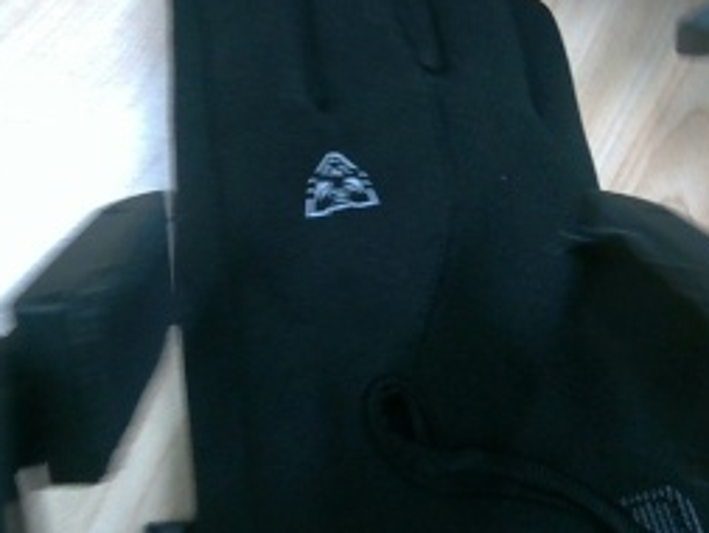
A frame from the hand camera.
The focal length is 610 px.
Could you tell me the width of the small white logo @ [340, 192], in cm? 1.3cm
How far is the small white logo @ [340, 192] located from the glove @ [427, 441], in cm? 5.4cm
